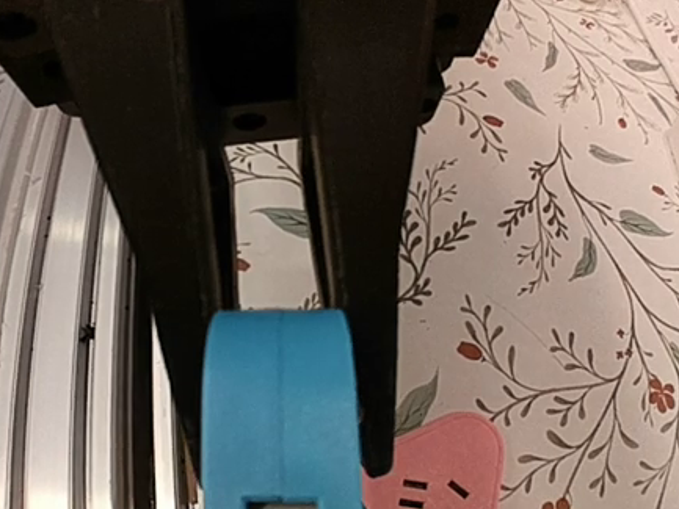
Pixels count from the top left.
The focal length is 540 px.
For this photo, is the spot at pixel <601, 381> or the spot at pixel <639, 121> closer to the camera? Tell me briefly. That's the spot at pixel <601, 381>.
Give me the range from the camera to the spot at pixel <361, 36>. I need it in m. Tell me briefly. Close to 0.068 m.
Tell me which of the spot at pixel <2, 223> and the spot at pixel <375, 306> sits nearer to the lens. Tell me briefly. the spot at pixel <375, 306>
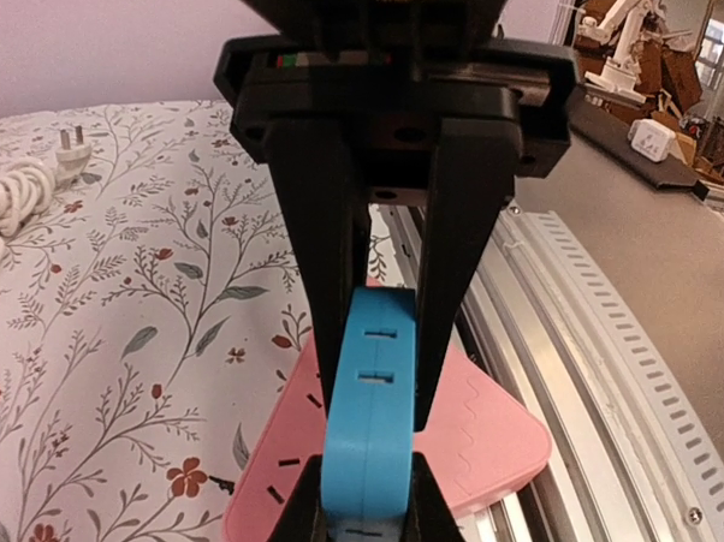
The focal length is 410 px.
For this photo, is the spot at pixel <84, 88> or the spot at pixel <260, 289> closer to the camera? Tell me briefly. That's the spot at pixel <260, 289>.
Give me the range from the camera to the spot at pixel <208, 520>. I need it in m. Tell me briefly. Close to 0.136 m.
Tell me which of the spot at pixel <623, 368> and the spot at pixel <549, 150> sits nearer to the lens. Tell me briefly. the spot at pixel <549, 150>
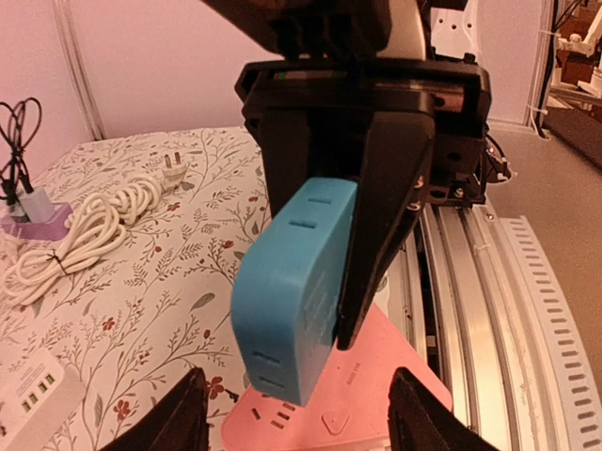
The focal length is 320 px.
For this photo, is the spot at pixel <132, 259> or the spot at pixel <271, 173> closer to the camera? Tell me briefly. That's the spot at pixel <271, 173>.
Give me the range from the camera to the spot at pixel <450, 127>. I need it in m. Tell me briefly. Close to 0.106 m.
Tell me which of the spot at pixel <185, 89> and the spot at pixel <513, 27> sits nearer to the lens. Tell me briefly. the spot at pixel <513, 27>
